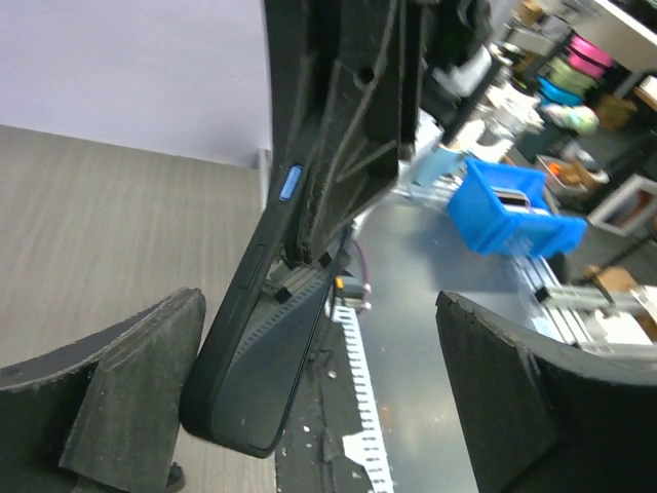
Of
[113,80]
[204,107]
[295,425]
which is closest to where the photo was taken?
[295,425]

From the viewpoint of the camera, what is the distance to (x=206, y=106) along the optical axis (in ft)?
2.172

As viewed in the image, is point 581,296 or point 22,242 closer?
point 22,242

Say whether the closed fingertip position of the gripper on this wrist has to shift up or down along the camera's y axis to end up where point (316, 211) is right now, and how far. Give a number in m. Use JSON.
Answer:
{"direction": "up", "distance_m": 0.034}

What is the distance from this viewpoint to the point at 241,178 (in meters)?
0.685

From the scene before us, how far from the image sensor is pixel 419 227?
757 millimetres

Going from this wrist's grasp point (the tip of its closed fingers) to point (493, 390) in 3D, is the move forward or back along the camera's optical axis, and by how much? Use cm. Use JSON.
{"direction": "back", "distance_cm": 4.8}

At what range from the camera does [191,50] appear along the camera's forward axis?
0.588 meters

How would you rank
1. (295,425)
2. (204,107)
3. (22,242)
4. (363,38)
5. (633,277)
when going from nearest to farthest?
(363,38) < (295,425) < (22,242) < (204,107) < (633,277)

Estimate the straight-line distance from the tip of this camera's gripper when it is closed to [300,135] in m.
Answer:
0.073

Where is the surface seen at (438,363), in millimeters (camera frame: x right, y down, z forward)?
(154, 162, 568)

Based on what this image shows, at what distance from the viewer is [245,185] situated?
2.218 ft

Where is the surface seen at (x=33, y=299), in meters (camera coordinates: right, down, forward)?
(-0.325, 0.056, 0.437)

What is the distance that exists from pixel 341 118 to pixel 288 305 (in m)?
0.081

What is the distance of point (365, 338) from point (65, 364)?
19.47 inches

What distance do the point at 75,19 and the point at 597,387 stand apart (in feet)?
2.256

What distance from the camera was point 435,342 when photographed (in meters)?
0.589

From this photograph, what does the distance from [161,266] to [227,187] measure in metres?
0.192

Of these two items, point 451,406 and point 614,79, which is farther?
point 614,79

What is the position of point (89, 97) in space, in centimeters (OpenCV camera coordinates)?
(-36.6, -23.2, 61.0)

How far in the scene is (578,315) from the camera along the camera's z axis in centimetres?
74.2

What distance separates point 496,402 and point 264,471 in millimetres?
372

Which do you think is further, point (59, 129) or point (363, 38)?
point (59, 129)

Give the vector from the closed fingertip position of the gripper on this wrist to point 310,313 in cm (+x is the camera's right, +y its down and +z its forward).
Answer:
(-0.5, 1.0, 2.8)

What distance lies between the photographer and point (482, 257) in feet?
2.506

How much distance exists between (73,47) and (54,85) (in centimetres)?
7.0

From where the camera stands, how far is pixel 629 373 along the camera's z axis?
7.0 cm
